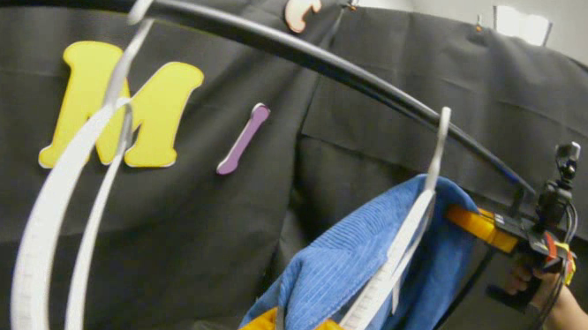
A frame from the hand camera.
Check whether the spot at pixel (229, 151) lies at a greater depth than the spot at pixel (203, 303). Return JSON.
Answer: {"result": false}
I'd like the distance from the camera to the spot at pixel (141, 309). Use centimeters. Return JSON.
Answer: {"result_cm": 73.6}
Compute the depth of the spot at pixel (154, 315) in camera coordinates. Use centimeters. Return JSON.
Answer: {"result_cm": 79.6}
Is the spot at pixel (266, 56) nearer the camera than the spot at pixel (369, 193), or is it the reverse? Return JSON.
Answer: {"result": "spot at pixel (266, 56)"}
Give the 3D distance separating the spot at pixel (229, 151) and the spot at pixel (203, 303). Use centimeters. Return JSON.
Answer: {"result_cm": 73.9}
